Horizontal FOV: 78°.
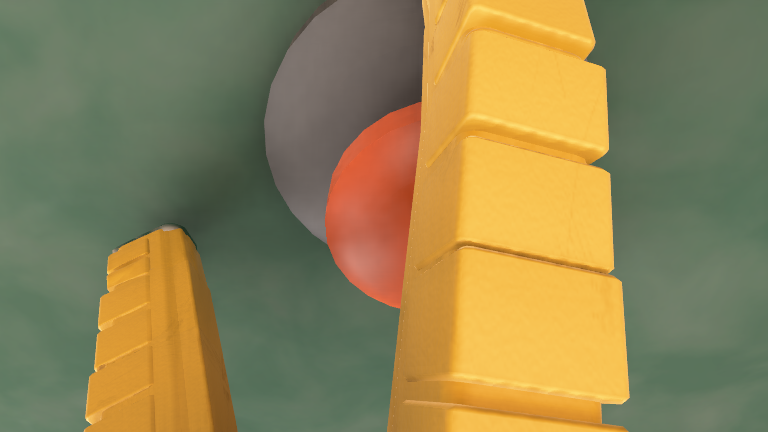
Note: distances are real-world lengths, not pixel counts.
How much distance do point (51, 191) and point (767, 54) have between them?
213 mm

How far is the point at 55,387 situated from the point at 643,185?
9.81 inches

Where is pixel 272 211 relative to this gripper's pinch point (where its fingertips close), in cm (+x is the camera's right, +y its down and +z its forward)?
(-3.5, 0.5, 1.4)

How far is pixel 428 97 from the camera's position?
6.8cm

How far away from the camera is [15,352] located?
19.3cm

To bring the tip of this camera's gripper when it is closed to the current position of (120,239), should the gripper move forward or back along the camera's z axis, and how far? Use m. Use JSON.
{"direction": "forward", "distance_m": 0.020}

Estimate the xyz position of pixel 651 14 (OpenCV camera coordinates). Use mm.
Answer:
(69, -52, 122)

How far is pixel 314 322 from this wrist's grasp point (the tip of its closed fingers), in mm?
72

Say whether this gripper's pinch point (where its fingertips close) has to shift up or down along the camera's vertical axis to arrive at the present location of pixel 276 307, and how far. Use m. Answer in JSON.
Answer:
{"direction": "down", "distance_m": 0.042}

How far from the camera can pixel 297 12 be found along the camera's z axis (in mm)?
120

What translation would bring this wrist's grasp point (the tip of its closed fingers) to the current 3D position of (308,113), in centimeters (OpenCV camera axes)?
(-1.6, -1.8, -2.6)

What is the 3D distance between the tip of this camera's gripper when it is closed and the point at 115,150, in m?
0.08

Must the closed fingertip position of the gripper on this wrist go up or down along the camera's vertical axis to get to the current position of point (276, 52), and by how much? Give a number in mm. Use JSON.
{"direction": "up", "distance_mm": 37}

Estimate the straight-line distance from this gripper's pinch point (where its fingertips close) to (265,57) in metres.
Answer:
0.05

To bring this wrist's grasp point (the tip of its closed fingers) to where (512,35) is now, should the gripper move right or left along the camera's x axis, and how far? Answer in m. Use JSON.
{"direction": "right", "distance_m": 0.017}

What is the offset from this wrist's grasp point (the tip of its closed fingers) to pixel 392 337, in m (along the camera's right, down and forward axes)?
(0.005, 0.056, 0.052)

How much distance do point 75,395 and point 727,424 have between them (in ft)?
1.02

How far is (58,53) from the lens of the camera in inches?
4.90

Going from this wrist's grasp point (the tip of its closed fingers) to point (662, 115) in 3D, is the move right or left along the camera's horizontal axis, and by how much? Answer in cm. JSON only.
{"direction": "right", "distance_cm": 8.4}

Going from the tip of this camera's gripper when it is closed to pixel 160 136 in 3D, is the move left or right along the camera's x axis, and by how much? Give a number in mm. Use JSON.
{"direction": "left", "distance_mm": 64}
